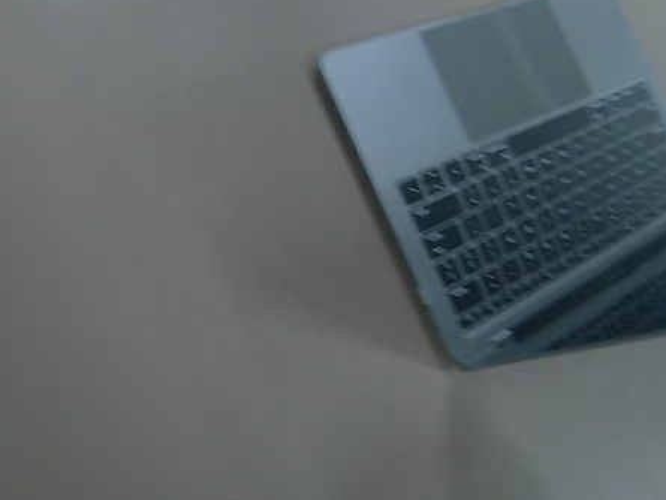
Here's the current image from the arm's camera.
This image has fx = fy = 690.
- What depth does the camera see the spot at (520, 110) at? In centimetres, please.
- About 50.8 centimetres
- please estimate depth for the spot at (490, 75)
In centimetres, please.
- About 50.3 centimetres
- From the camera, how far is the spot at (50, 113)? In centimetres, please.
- About 35.0 centimetres
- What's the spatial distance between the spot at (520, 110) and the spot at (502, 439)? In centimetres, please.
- About 22.9 centimetres
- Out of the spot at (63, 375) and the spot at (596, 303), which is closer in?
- The spot at (63, 375)
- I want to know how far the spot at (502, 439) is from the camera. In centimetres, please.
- About 44.3 centimetres
